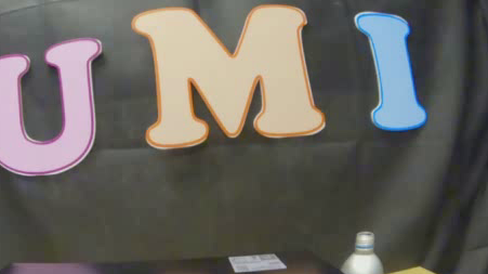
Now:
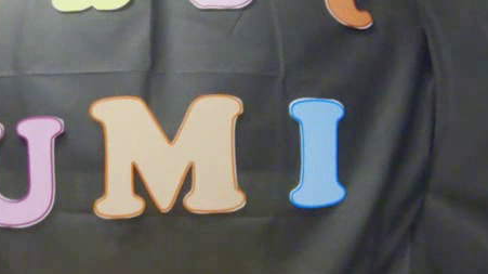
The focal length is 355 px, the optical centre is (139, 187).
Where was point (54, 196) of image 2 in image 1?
[95, 130]
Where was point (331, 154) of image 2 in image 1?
[406, 72]
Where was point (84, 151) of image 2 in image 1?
[127, 74]
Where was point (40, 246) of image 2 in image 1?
[79, 194]
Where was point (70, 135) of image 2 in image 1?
[110, 58]
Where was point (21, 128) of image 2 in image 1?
[50, 55]
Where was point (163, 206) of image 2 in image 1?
[231, 129]
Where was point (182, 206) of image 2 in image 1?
[252, 129]
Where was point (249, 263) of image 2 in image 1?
[335, 197]
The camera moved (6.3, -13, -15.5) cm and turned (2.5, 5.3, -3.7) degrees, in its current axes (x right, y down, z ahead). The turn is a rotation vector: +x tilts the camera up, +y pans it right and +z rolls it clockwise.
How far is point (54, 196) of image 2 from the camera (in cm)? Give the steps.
Match in image 1: (95, 130)
Lens distortion: too large to triangulate
Depth by eye: about 82.8 cm
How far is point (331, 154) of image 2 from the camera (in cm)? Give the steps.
Match in image 1: (406, 72)
Lens distortion: too large to triangulate
Depth by eye: about 78.8 cm
